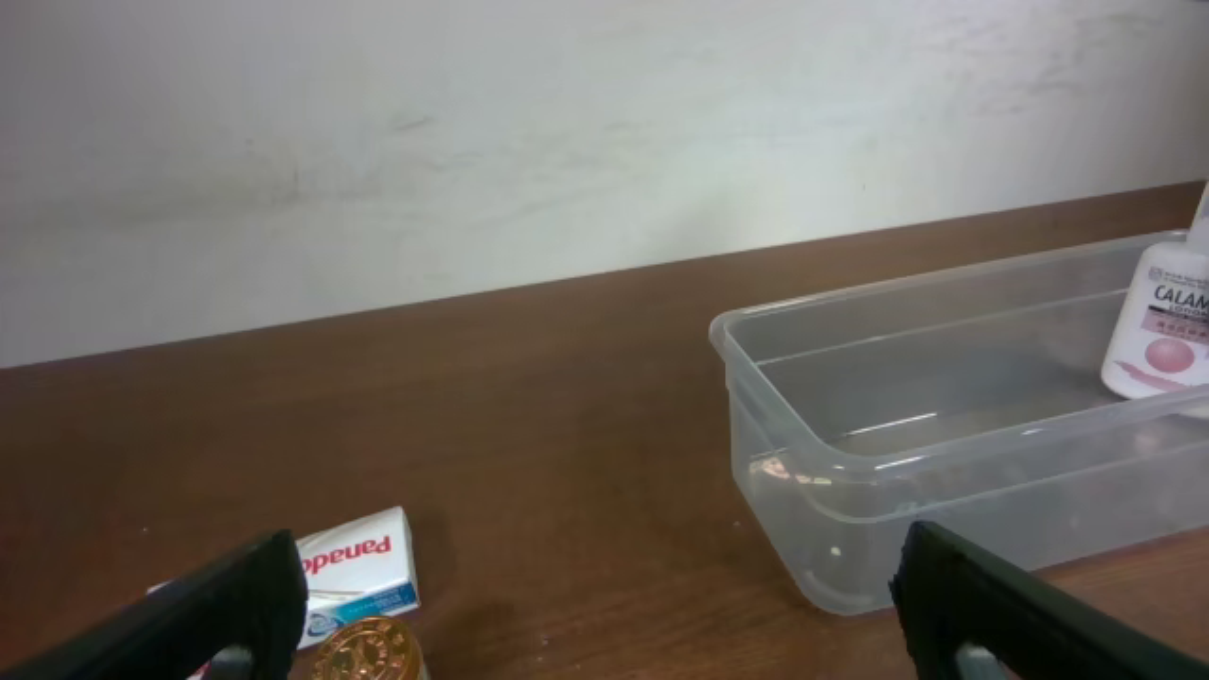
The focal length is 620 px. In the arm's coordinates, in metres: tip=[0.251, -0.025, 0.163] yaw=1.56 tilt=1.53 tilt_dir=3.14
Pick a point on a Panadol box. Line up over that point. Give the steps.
Panadol box: at (350, 565)
Where the gripper would land: below the image
Gap right in the image ≈ -0.132 m
Gap up in the image ≈ 0.134 m
Image right, in the arm's axes = (cos(yaw), sin(yaw)) = (cos(1.56), sin(1.56)) = (0.011, 1.000)
Image up, in the arm's axes = (-sin(yaw), cos(yaw)) = (-1.000, 0.011)
Move = gap right * image right + gap up * image up = -0.132 * (0.011, 1.000) + 0.134 * (-1.000, 0.011) = (-0.135, -0.131) m
Target = tip + move = (0.251, -0.025) + (-0.135, -0.131) = (0.116, -0.156) m
Length of the move = sqrt((-0.135)^2 + (-0.131)^2) = 0.188 m
Lined up before the move (within 0.02 m)? 0.188 >= 0.02, so no
